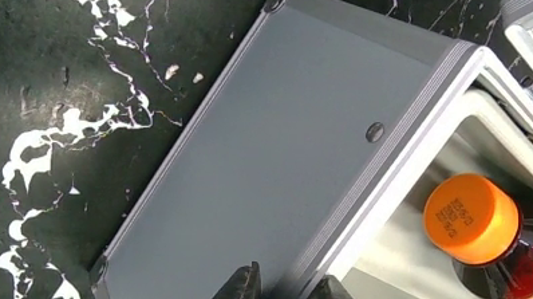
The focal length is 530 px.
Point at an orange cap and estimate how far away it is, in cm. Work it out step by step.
Position in the image: (472, 220)
Opposite edges: (434, 191), (507, 246)
Size in pixels = √((507 − 434)² + (246 − 191)²) = 91 px
Physical size ≈ 3.1 cm
Depth = focal length × physical size / size in pixels = 530 × 3.1 / 91 = 18.1 cm
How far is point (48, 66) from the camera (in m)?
0.19
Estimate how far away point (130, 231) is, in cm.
23.0
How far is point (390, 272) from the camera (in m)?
0.22
